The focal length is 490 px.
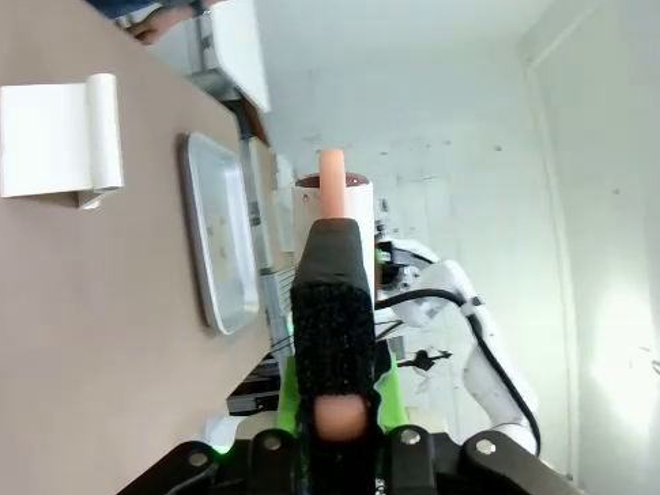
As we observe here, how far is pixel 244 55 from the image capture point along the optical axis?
4.736 feet

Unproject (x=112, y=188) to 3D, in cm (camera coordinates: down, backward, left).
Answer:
(-5.2, -41.2, 19.5)

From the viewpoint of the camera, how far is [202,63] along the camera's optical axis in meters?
1.45

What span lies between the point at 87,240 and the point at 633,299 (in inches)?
122.13

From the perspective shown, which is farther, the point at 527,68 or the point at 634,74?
the point at 527,68

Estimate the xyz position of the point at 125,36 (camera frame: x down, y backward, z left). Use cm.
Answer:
(-30.5, -62.7, 29.3)

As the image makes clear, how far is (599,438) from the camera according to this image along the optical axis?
10.682 feet

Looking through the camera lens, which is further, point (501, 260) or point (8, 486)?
point (501, 260)

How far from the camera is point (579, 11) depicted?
2.57 meters

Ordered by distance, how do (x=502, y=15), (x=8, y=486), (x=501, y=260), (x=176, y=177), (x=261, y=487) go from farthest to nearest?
1. (x=501, y=260)
2. (x=502, y=15)
3. (x=176, y=177)
4. (x=8, y=486)
5. (x=261, y=487)

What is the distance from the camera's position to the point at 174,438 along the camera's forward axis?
61.8 centimetres

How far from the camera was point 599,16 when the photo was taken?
2385 millimetres

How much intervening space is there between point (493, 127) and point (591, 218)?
1080 millimetres

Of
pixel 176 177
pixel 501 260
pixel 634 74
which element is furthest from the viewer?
pixel 501 260

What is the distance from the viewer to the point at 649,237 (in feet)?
7.93

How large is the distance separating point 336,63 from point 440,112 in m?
0.90

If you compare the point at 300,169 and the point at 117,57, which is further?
the point at 300,169

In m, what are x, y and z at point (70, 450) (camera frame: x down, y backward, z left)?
(0.196, -0.395, 0.241)

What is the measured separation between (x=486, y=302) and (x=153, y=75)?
347.4 centimetres

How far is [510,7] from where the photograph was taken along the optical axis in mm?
2907

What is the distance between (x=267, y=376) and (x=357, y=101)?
93.67 inches

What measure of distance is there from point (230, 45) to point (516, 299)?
3.17 meters

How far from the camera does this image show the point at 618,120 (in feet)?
8.21
